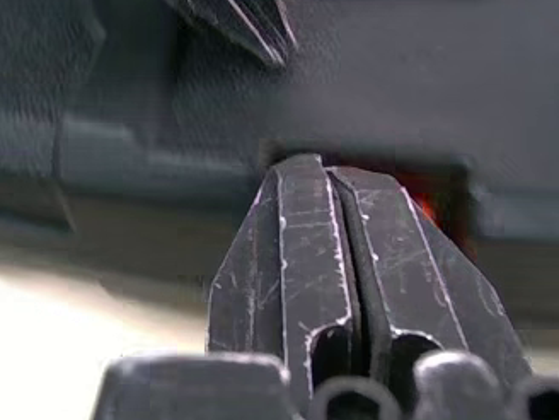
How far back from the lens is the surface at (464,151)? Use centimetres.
13 cm.
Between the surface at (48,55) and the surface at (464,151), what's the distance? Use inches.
3 in.
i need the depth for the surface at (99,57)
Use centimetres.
14 cm.
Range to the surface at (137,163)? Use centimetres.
13 cm.
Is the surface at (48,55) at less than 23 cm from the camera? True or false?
True.
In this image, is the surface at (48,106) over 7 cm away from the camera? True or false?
True.
